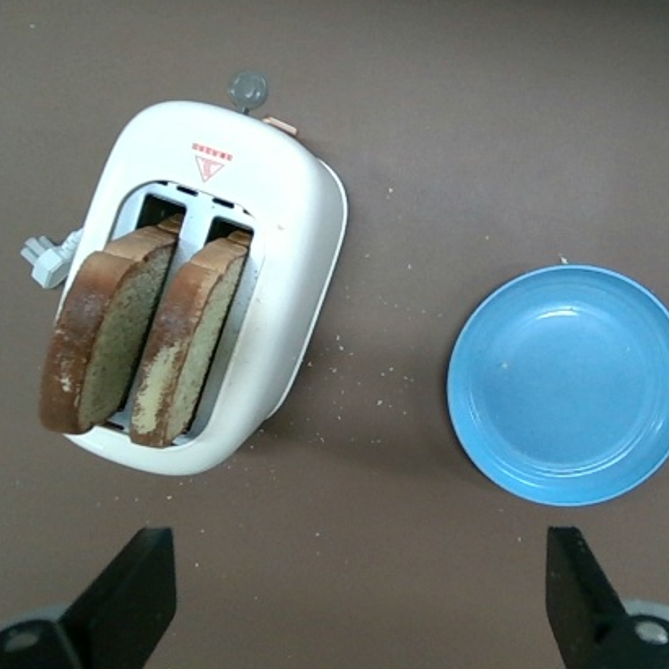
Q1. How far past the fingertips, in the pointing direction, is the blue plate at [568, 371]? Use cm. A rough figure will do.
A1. 36 centimetres.

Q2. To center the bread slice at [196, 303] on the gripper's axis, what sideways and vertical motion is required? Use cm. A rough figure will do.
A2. Left 9 centimetres, up 5 centimetres.

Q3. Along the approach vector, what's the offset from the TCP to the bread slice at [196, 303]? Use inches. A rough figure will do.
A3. 5 inches.

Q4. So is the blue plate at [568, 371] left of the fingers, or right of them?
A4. Right.

